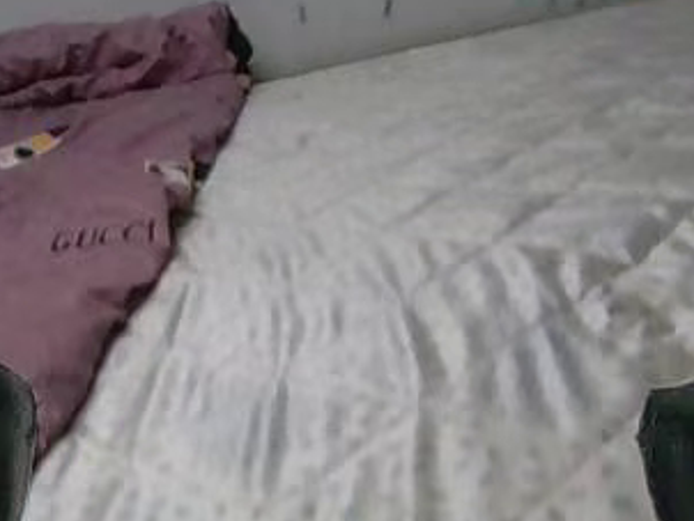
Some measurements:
Q1. Determine whether the surface at (81,37) or the surface at (182,251) is closer to the camera.
A1. The surface at (182,251).

Q2. What is the direct line distance between the surface at (81,37) and the surface at (577,331) (cm)? A rough figure will do.
A2. Around 101 cm.

Q3. Give me the direct distance from the surface at (102,86) to the surface at (182,251). Give it in cm. A rough figure will do.
A3. Around 62 cm.

Q4. ok so the surface at (571,411) and the surface at (577,331), which one is further away from the camera in this shot
A4. The surface at (577,331).

